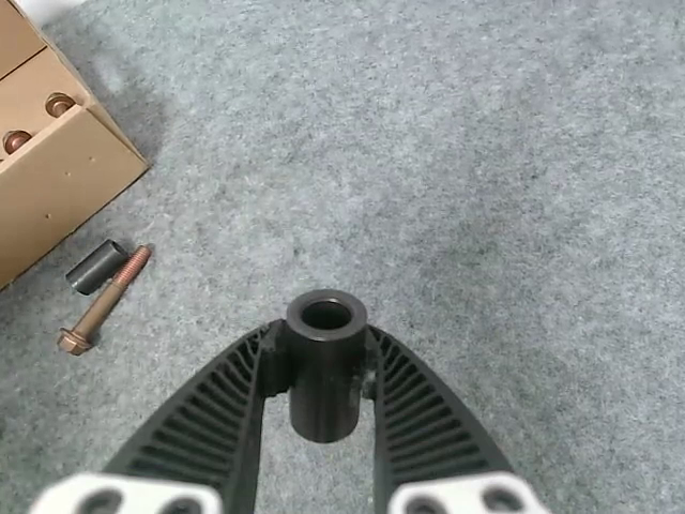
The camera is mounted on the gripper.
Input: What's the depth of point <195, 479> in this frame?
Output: Roughly 8.0cm from the viewpoint.
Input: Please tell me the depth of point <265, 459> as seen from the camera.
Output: Somewhere near 25.2cm.
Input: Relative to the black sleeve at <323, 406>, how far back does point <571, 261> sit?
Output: Roughly 13.9cm farther from the camera.
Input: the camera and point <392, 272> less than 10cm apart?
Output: No.
